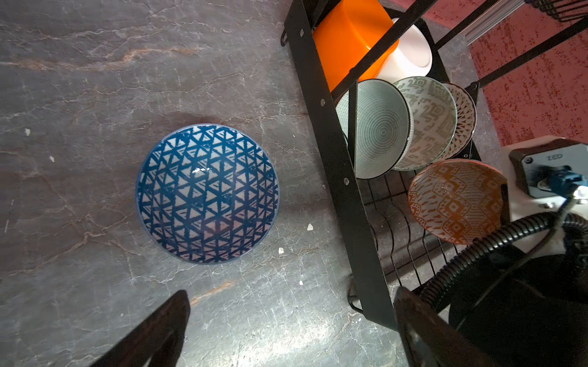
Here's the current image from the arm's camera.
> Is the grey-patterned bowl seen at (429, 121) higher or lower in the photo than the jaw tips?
The grey-patterned bowl seen at (429, 121) is higher in the photo.
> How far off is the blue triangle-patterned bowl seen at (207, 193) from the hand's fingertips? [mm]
Measured from the fingertips, the blue triangle-patterned bowl seen at (207, 193) is 161 millimetres away.
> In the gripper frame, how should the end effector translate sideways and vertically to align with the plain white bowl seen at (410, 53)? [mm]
The sideways and vertical offset from the gripper's axis to the plain white bowl seen at (410, 53) is 190 millimetres to the right and 111 millimetres up.
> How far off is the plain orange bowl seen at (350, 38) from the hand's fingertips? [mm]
Measured from the fingertips, the plain orange bowl seen at (350, 38) is 266 millimetres away.
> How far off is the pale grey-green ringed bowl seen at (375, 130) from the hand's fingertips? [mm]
Measured from the fingertips, the pale grey-green ringed bowl seen at (375, 130) is 230 millimetres away.
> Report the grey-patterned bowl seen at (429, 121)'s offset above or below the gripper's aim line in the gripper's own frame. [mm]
For the arm to point straight at the grey-patterned bowl seen at (429, 121), its up/down shift in gripper coordinates is 27 millimetres up.
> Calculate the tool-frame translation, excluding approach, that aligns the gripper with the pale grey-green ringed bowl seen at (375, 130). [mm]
The alignment correction needed for the pale grey-green ringed bowl seen at (375, 130) in the gripper frame is 110 millimetres to the right and 25 millimetres up.
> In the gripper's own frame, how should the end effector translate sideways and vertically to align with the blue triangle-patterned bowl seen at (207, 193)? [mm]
The alignment correction needed for the blue triangle-patterned bowl seen at (207, 193) in gripper coordinates is 88 millimetres to the left and 22 millimetres down.
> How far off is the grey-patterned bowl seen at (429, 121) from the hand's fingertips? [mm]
Measured from the fingertips, the grey-patterned bowl seen at (429, 121) is 318 millimetres away.
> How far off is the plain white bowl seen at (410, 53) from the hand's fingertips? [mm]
Measured from the fingertips, the plain white bowl seen at (410, 53) is 379 millimetres away.
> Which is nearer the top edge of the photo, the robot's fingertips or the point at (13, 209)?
The point at (13, 209) is nearer the top of the photo than the robot's fingertips.
